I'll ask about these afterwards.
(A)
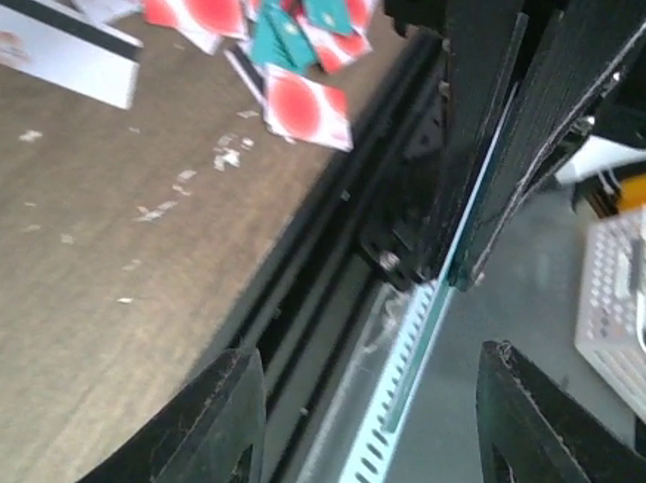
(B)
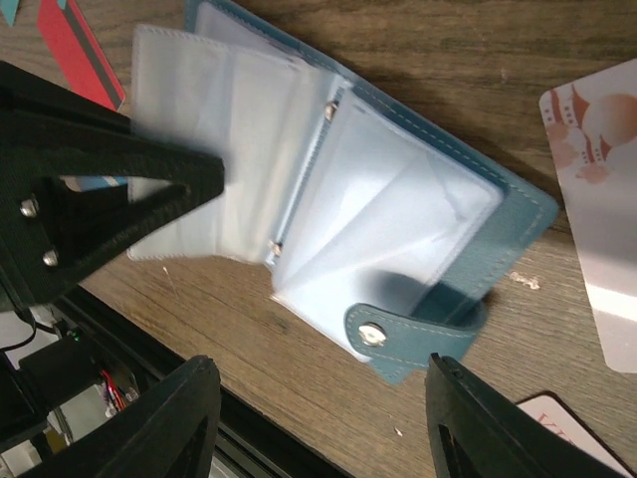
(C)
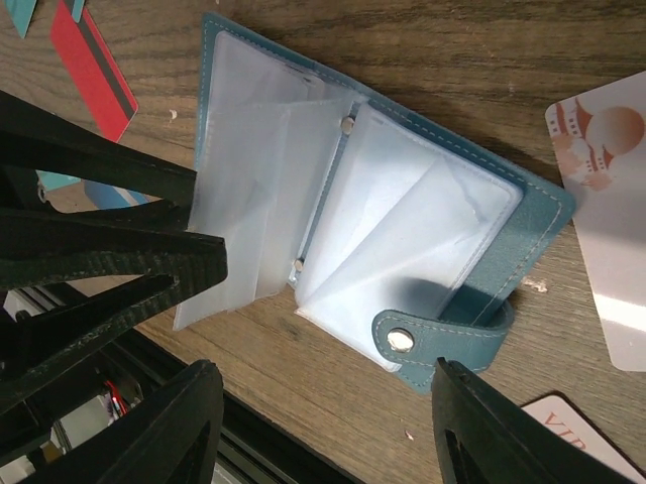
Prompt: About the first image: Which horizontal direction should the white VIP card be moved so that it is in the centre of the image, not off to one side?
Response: right

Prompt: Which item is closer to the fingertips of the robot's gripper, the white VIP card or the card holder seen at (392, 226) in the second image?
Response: the card holder

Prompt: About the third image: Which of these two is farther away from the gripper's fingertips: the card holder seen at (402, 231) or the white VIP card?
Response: the white VIP card

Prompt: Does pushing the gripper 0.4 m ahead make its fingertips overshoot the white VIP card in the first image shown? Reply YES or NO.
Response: YES

